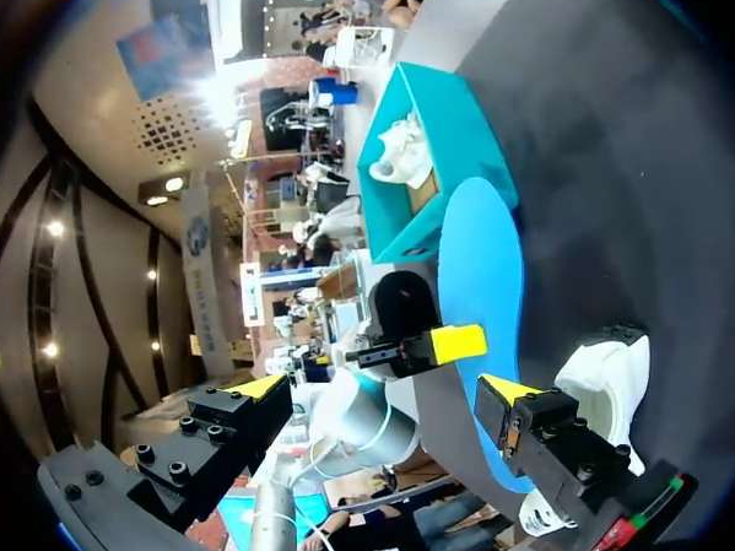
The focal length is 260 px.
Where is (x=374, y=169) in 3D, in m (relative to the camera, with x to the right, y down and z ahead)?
(0.015, -0.255, 0.587)

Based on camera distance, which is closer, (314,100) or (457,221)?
(457,221)

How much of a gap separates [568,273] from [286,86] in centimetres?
653.1

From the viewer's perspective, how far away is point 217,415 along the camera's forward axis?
0.064 m

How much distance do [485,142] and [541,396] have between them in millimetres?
387

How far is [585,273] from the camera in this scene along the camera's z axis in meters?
0.229

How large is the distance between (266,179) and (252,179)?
394mm

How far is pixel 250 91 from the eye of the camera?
14.294 ft

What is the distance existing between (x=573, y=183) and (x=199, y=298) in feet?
23.310

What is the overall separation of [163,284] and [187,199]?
219.1 cm

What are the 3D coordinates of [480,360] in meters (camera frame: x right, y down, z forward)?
(0.078, 0.059, 0.161)

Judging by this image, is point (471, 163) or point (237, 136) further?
point (237, 136)

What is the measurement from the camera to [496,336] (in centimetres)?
15.0

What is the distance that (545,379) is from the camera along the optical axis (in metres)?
0.294

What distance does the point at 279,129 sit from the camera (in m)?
5.271

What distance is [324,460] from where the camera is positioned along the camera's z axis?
0.401 m

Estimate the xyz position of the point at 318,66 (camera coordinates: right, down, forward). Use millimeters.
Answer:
(-1185, -4685, 4326)

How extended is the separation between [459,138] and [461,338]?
295 mm

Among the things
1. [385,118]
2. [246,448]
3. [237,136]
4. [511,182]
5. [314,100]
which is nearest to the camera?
[246,448]

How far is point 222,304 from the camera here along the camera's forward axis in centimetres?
597.3

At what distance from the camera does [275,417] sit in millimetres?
93

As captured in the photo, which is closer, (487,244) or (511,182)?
(487,244)

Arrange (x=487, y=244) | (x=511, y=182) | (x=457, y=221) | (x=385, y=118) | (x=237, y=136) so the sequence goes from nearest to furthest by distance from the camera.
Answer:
(x=487, y=244) < (x=457, y=221) < (x=511, y=182) < (x=385, y=118) < (x=237, y=136)
